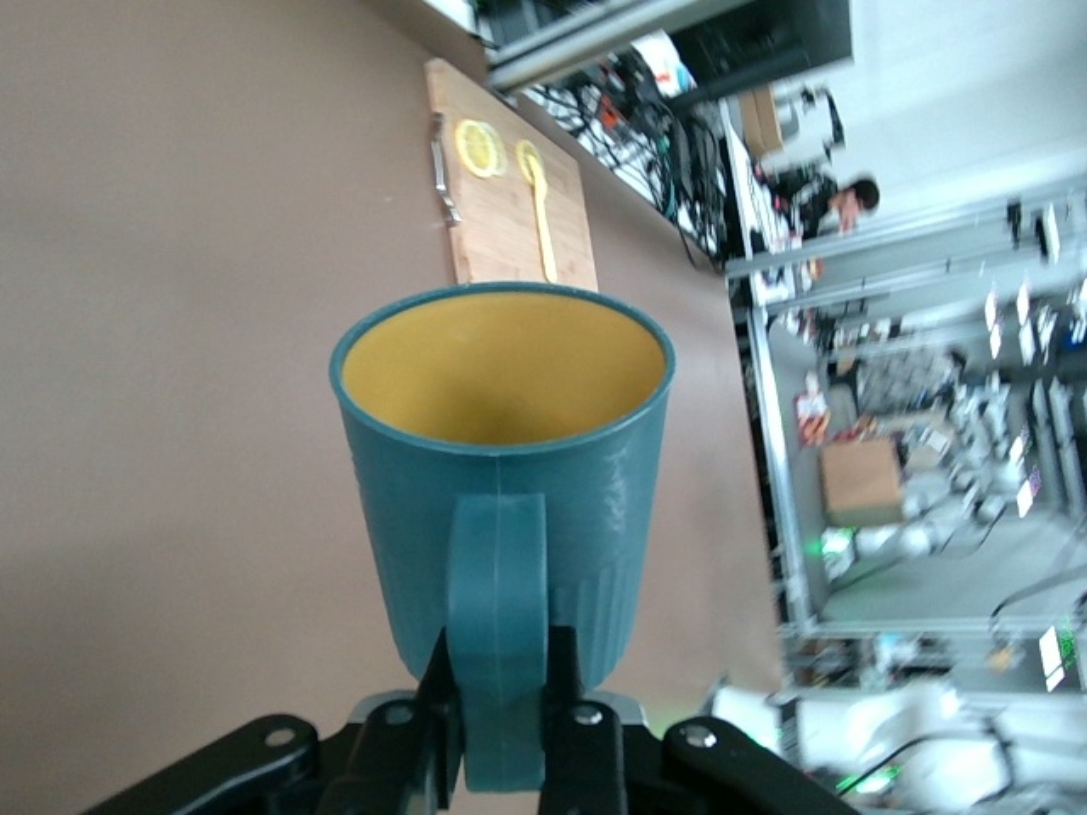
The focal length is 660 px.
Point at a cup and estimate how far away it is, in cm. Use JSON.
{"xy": [503, 403], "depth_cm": 19.2}
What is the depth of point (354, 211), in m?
0.537
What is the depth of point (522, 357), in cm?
18.8
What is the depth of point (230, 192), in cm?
43.2
